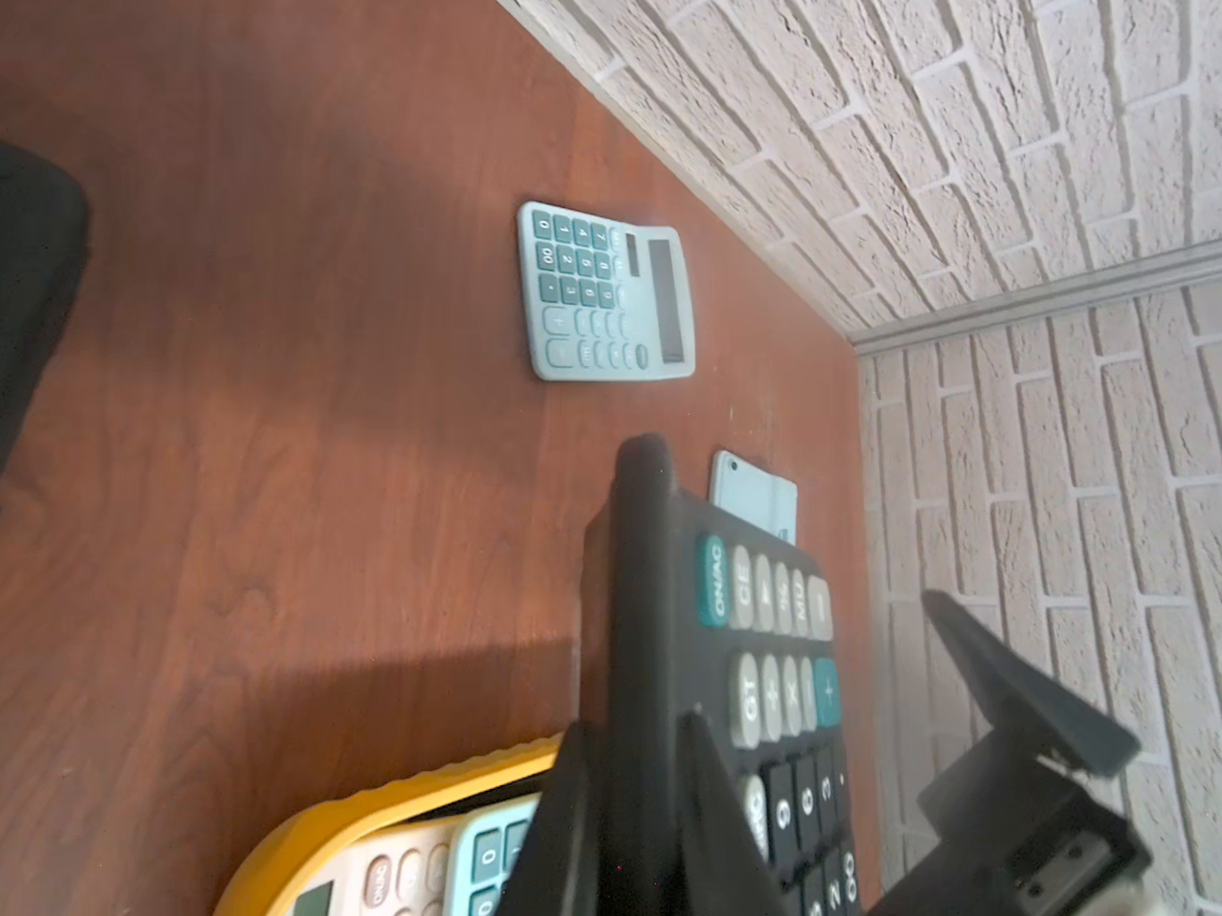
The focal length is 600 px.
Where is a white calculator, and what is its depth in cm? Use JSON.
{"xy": [602, 273], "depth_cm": 45.5}
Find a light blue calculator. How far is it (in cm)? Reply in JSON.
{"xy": [488, 839], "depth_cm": 27.5}
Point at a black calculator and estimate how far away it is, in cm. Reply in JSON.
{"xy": [721, 600], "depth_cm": 12.1}
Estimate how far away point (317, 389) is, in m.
0.303
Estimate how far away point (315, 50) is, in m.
0.332
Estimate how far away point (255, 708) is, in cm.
26.3
